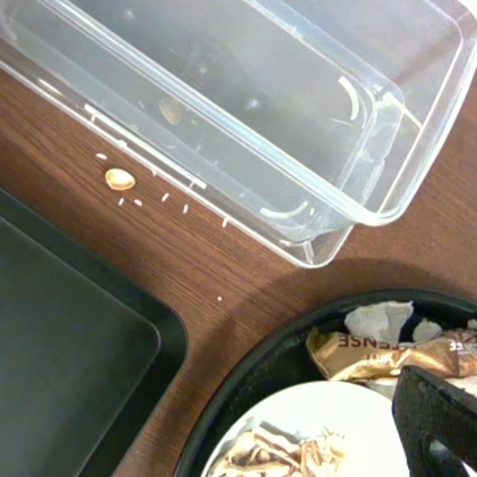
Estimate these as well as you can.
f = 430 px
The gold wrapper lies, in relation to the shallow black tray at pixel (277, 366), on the right side of it in the image.
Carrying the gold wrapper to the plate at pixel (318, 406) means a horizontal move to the left in the frame.
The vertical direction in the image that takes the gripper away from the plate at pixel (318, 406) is up.
